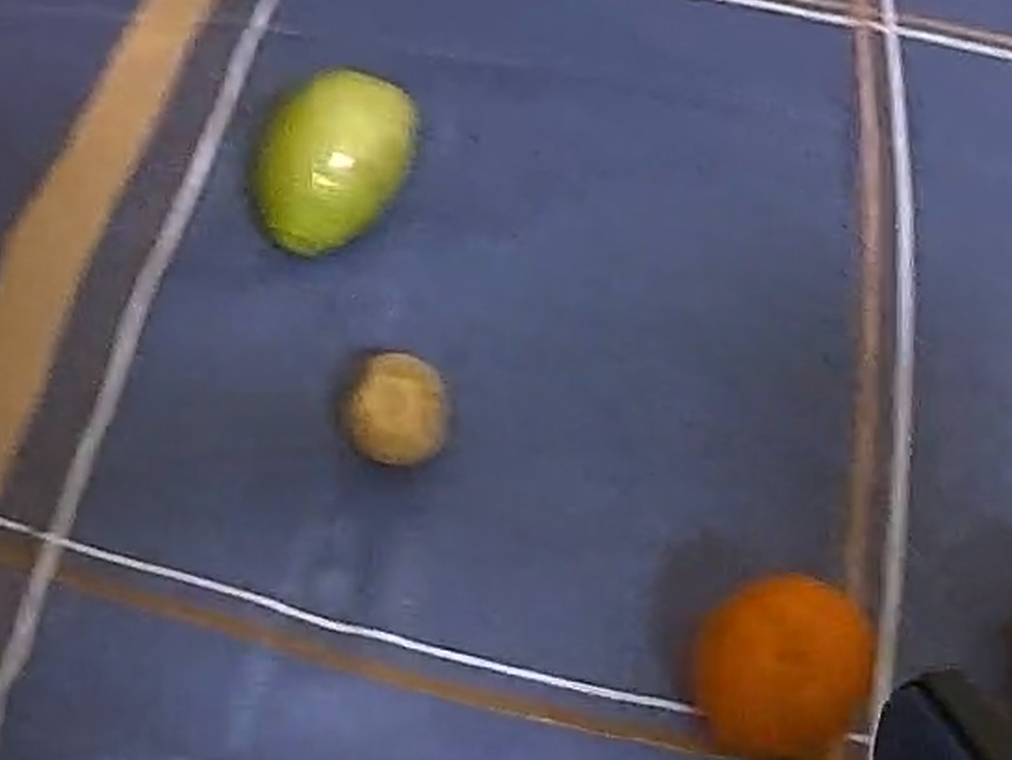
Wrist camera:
(1) Which way sideways should the green fruit at [337, 147] move so that it sits halfway across the photo horizontally?
Solution: Right.
(2) If the gripper fingers can only open to 2 cm, is the green fruit at [337, 147] narrow enough to fit between them? True or false?
Solution: False.
